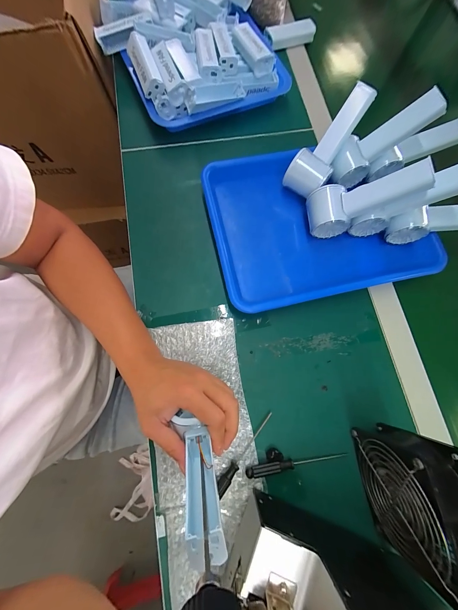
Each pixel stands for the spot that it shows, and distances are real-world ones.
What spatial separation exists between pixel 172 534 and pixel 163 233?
396 mm

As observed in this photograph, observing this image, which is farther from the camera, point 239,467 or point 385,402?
point 385,402

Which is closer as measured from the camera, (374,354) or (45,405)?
(45,405)

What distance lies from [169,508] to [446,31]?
4.068ft

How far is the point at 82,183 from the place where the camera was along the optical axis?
63.4 centimetres

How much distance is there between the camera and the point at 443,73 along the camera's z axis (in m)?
0.976

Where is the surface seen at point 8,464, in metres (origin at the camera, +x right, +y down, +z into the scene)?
(-0.215, 0.156, 0.237)

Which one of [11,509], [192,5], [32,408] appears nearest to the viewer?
[32,408]

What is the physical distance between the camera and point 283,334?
1.145 ft

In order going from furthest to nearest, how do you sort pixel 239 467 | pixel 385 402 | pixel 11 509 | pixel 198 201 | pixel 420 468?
pixel 11 509
pixel 198 201
pixel 385 402
pixel 239 467
pixel 420 468

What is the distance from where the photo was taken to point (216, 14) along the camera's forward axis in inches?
16.90

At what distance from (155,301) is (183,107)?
35.1cm

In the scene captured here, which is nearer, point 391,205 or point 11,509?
point 391,205

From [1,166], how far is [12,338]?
0.554 feet

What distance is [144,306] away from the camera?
0.351 m

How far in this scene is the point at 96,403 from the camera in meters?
0.372

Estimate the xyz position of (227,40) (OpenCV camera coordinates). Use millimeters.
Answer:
(-2, -466, 428)

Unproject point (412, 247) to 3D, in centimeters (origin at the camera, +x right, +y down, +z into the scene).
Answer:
(28.6, -9.0, 37.9)

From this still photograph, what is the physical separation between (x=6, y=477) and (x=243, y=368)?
0.269m

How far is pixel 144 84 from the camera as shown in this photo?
0.397 m

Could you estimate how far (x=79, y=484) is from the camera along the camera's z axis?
91.6cm

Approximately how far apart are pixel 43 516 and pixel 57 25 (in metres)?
1.299

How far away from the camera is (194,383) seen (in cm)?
25.8
